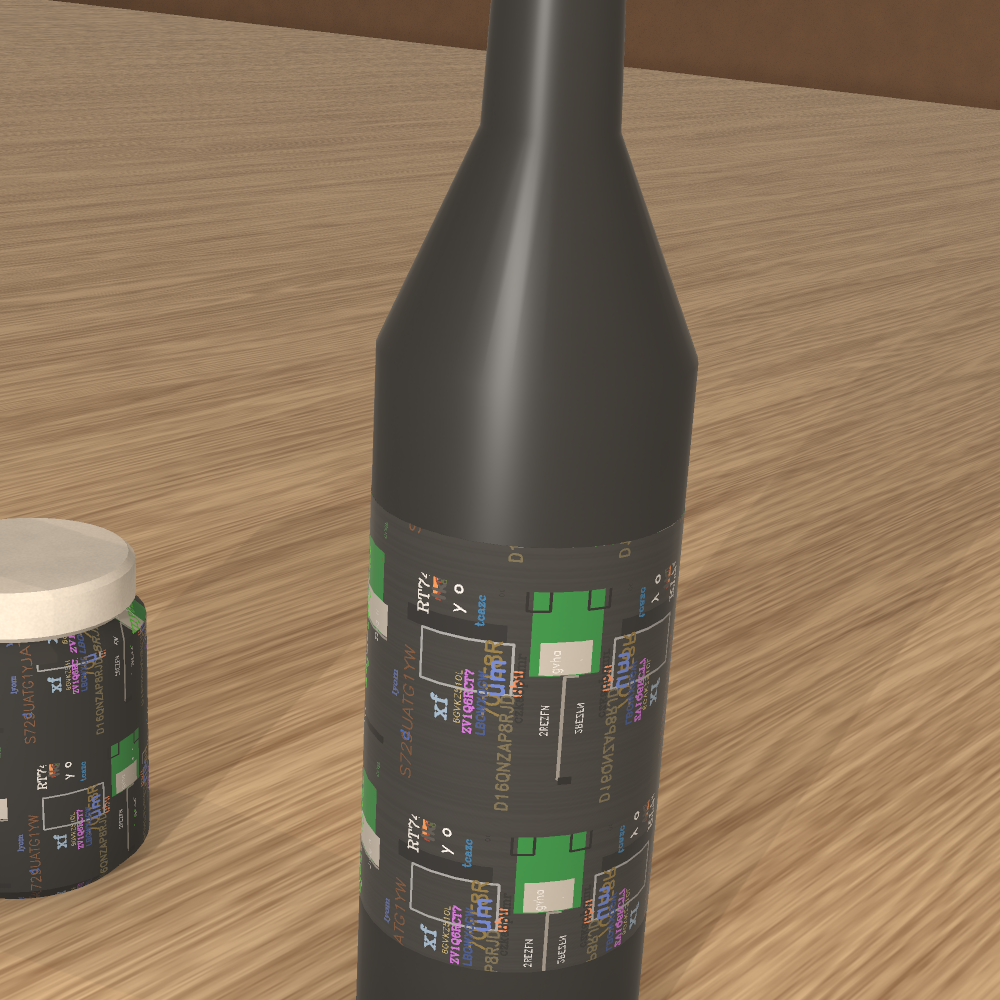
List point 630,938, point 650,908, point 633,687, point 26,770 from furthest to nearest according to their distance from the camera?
point 650,908 → point 26,770 → point 630,938 → point 633,687

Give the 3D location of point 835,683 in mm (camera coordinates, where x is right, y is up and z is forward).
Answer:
(135, -74, 670)

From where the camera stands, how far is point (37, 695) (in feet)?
1.54

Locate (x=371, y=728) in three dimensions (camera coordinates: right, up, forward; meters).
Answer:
(-0.032, -0.056, 0.410)

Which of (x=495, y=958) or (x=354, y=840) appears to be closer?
(x=495, y=958)

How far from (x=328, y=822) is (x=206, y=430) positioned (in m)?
0.45

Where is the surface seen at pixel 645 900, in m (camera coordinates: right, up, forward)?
(0.037, -0.103, 0.428)

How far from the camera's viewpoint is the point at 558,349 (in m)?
0.36

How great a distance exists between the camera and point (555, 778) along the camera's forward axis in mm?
389

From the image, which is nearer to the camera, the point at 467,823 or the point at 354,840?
the point at 467,823

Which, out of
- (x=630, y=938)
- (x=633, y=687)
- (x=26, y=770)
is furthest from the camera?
(x=26, y=770)

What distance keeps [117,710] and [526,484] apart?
0.18 metres

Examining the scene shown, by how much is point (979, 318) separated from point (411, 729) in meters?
1.07

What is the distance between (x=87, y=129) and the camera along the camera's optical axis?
7.277 ft

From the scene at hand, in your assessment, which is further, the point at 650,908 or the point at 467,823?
the point at 650,908

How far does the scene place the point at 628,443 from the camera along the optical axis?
36.7cm

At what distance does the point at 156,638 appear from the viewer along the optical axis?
0.68 m

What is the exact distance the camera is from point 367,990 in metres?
0.43

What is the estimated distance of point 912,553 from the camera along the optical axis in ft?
2.69

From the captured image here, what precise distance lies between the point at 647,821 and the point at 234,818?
0.18 m

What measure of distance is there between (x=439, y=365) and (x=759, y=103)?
2887 millimetres

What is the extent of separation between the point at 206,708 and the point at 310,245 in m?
0.95

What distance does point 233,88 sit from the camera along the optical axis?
285.2 centimetres
